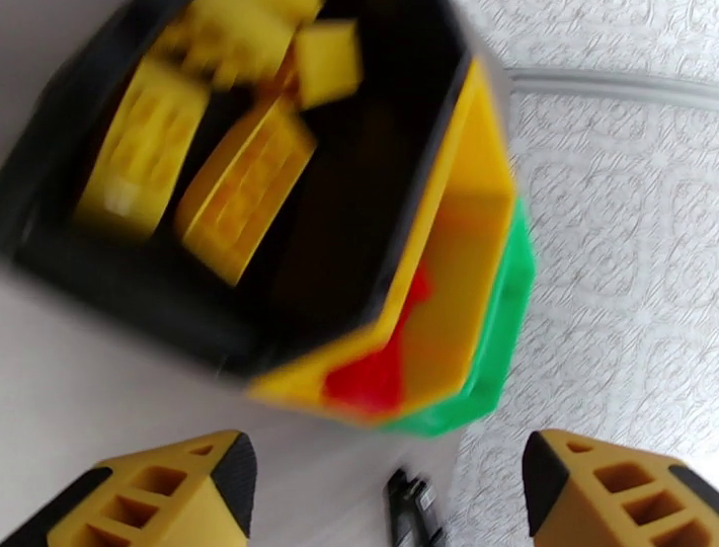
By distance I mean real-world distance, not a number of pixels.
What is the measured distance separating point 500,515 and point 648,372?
1.082ft

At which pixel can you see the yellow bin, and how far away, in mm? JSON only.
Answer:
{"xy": [465, 250], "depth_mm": 268}

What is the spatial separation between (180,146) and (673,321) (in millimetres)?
580

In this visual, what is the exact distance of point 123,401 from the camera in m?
0.146

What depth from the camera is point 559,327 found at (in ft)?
1.750

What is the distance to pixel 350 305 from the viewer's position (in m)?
0.143

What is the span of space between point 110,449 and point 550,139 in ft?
1.937

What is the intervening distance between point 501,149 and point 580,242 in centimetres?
35.1

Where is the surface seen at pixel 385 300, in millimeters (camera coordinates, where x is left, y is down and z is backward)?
(-9, 9, -147)

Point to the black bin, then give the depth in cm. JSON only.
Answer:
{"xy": [131, 292], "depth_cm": 10.2}

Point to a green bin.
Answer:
(503, 302)

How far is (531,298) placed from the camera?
553mm

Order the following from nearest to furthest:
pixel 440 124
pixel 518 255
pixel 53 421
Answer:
1. pixel 53 421
2. pixel 440 124
3. pixel 518 255

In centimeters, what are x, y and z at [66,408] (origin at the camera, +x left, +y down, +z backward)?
(11.1, 5.2, -12.3)

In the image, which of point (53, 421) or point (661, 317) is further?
point (661, 317)

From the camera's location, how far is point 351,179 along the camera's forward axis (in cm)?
16.8

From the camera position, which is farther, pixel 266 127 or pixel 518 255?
pixel 518 255

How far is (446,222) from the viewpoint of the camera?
283 mm

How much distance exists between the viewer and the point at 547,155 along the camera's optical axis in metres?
0.529

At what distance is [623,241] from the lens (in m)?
0.479
